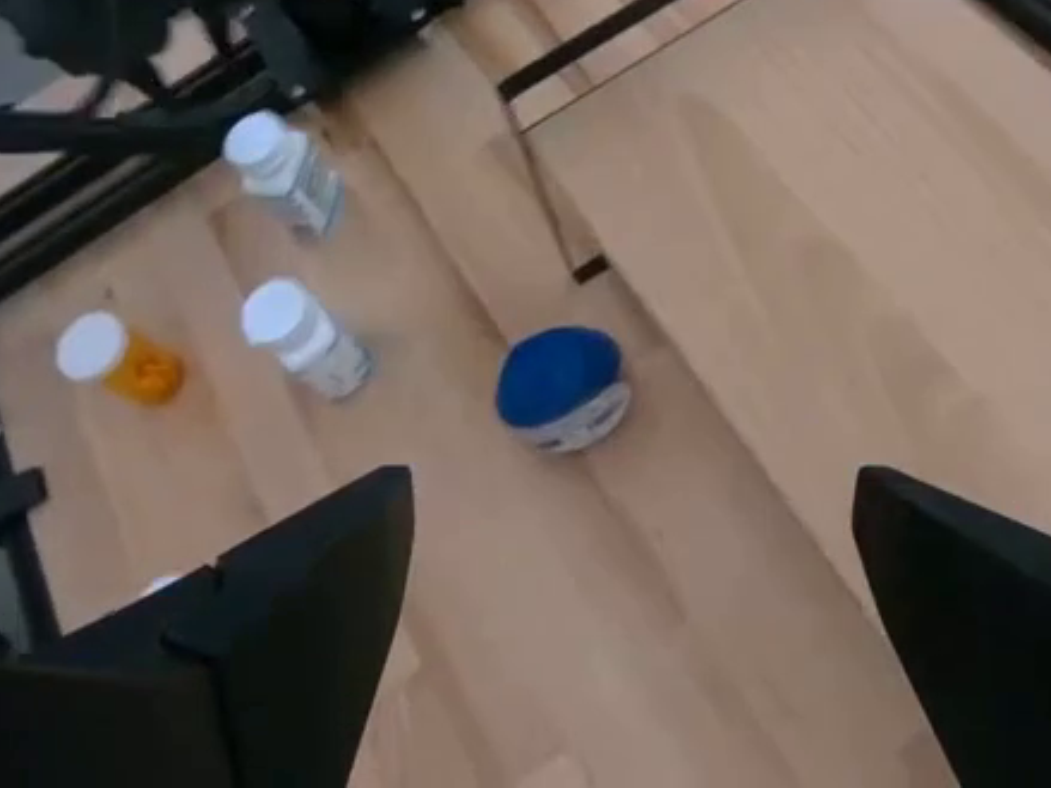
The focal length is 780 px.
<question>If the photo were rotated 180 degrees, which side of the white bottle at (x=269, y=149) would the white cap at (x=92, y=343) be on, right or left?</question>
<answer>right</answer>
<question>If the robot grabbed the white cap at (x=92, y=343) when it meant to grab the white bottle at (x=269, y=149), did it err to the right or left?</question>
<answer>left</answer>
